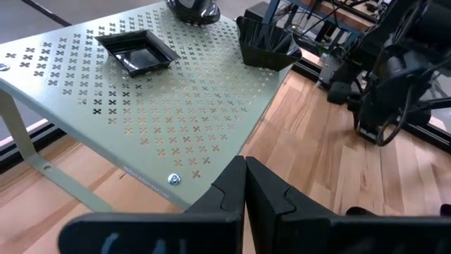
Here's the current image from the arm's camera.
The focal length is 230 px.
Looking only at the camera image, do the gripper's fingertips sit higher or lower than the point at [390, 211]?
higher
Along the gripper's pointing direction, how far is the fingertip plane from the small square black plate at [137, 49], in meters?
~0.165 m
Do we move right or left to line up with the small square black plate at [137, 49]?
left
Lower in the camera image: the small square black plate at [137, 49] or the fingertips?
the fingertips
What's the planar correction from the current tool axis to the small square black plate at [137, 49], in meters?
left by 0.109 m and up by 0.053 m
